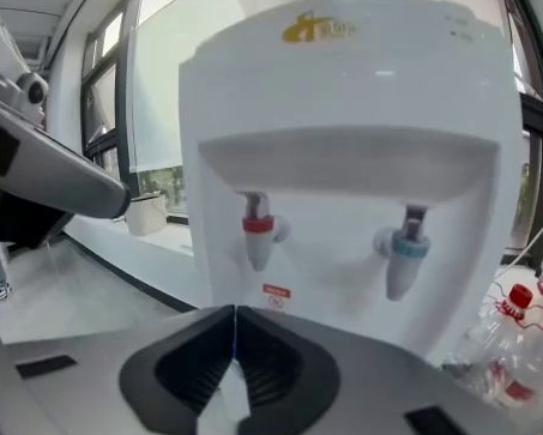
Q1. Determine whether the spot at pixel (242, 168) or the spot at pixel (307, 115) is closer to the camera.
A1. the spot at pixel (307, 115)

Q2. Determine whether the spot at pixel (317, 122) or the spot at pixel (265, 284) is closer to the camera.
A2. the spot at pixel (317, 122)

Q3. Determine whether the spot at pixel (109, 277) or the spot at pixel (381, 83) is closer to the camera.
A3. the spot at pixel (381, 83)

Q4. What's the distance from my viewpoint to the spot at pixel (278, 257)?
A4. approx. 176 mm

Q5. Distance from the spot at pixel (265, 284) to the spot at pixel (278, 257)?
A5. approx. 42 mm

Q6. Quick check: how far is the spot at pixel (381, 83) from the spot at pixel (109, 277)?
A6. approx. 1633 mm

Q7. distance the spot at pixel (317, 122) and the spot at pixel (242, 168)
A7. approx. 73 mm

